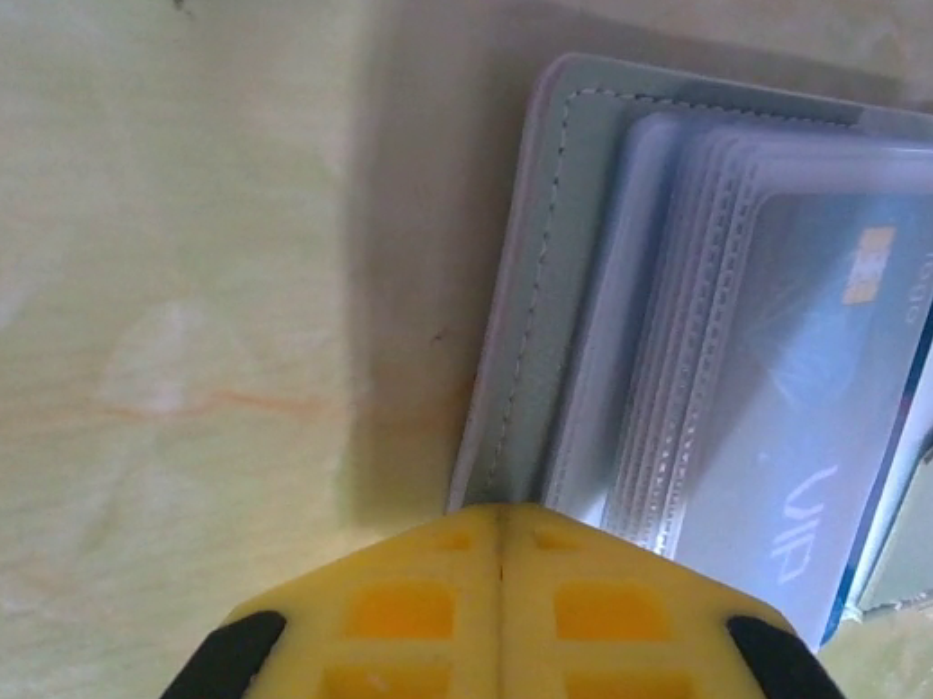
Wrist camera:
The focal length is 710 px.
What move in the plane normal to the approach direction makes the tool tip face the credit cards near (800, 368) head-on (cm)?
=> 4.1 centimetres right; 1.3 centimetres up
In the direction the gripper is pointing, how far off is the credit cards near (800, 368) (cm)?
=> approximately 1.2 centimetres
